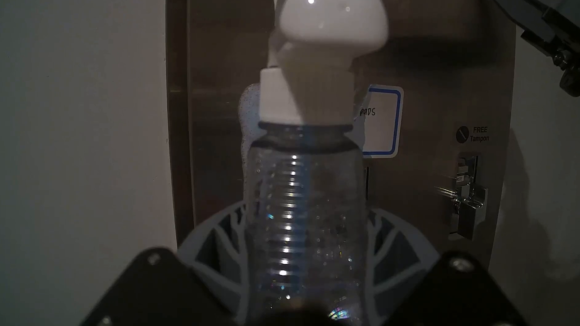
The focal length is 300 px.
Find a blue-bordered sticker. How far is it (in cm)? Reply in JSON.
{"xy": [383, 120], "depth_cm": 23.9}
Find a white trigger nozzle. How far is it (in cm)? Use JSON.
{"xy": [324, 0], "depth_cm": 8.1}
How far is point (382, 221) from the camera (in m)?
0.10
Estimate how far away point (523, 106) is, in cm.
36.9
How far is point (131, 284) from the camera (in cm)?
6.8
